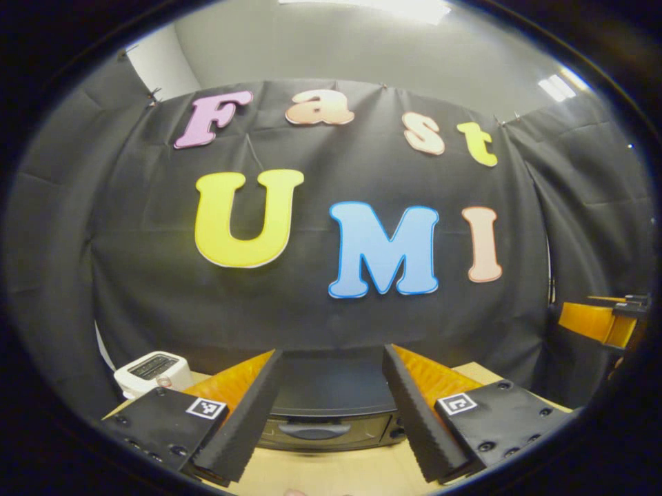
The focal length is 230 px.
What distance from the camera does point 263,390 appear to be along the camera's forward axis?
0.09 metres

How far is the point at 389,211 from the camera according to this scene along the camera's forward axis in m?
0.68

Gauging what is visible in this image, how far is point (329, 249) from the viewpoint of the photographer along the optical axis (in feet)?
2.11

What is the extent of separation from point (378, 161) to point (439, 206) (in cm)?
27.5

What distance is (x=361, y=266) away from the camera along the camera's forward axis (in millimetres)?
645

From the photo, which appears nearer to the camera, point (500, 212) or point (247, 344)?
point (247, 344)

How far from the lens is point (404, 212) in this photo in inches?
26.68

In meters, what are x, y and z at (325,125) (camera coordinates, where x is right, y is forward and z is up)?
(-0.020, 0.702, 0.516)

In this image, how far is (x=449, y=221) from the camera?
0.68 metres

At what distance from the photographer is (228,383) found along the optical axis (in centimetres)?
8.9

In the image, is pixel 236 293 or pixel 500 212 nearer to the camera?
pixel 236 293

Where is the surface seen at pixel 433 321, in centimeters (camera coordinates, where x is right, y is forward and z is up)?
(33.9, 63.6, -27.4)

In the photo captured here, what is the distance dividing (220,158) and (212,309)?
0.59 meters

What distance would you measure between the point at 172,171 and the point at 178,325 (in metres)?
0.63

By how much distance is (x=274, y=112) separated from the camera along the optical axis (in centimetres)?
70.7

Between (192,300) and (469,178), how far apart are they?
1.12m

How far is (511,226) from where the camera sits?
713 mm

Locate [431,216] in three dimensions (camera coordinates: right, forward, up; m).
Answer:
(0.333, 0.672, 0.119)

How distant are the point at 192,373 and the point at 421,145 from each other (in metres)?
1.28

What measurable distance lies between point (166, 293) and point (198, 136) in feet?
2.28

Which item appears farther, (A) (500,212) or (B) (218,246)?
(A) (500,212)
